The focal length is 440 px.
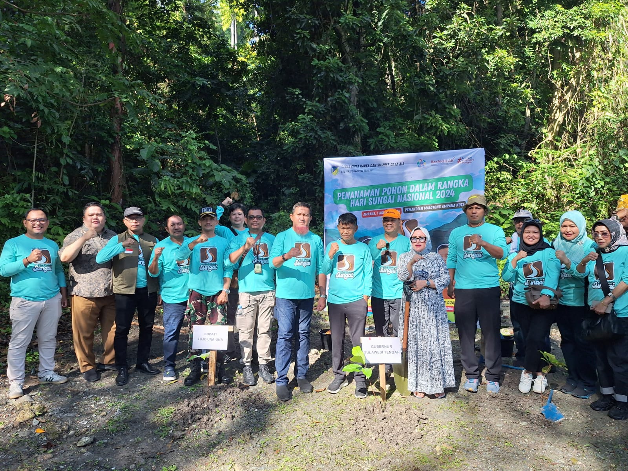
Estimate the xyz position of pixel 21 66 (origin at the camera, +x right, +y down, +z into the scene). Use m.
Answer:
(-3.39, -1.95, 5.14)

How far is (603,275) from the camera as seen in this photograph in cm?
406

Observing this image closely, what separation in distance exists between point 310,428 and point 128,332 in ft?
7.62

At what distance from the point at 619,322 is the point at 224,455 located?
357 cm

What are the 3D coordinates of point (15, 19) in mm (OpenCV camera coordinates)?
(-4042, -2935, 6016)

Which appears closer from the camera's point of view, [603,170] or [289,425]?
[289,425]

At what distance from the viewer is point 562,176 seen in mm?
10016

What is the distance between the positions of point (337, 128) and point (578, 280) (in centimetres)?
702

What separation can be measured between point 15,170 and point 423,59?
851 cm

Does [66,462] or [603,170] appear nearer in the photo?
[66,462]

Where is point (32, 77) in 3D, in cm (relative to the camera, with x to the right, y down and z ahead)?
(-335, -188, 528)

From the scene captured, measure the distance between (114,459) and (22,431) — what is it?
1.06 m

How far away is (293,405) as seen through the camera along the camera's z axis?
4293 millimetres

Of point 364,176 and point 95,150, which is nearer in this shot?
point 364,176

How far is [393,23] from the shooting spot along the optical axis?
9.81 meters

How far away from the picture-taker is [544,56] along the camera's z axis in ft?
36.7

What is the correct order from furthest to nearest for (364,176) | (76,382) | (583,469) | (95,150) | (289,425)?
(95,150), (364,176), (76,382), (289,425), (583,469)

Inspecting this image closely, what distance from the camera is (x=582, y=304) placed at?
4.51 meters

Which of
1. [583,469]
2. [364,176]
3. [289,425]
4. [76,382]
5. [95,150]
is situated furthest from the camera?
[95,150]

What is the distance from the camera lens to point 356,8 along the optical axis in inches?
405

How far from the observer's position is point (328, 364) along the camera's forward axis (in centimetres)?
550

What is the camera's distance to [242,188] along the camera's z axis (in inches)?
385

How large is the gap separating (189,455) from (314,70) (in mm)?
8637
